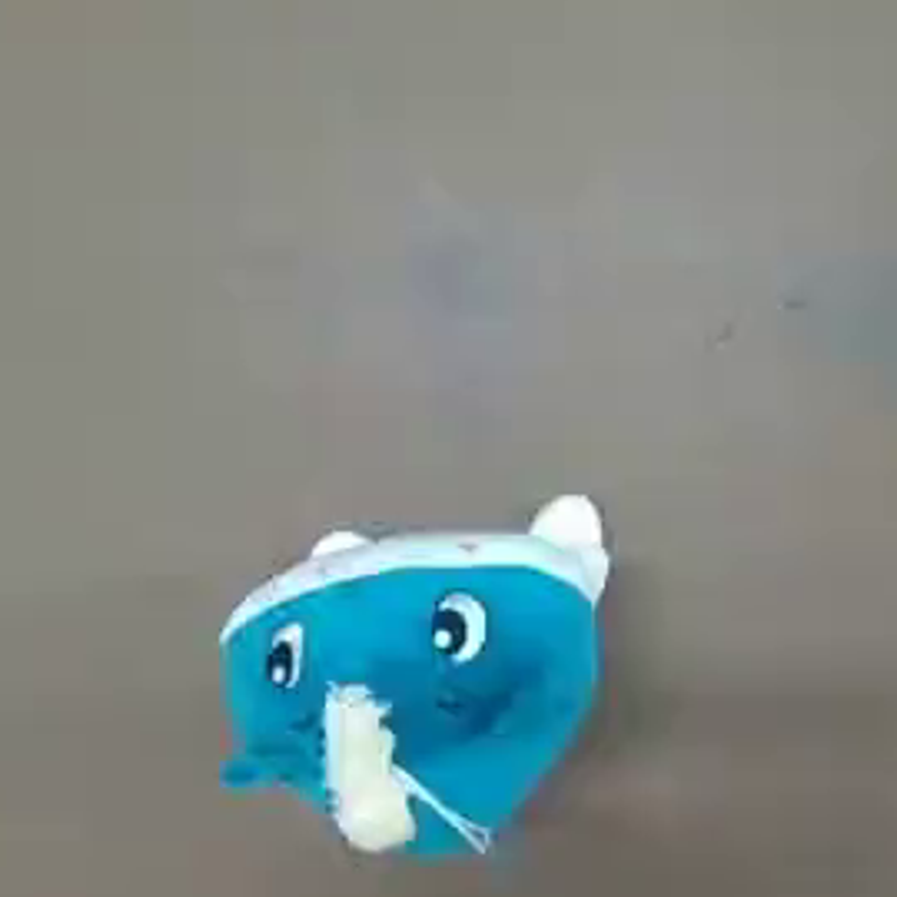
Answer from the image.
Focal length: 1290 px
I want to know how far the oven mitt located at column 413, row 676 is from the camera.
I'd say 42.6 cm.
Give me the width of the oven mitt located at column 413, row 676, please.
It measures about 13.4 cm.
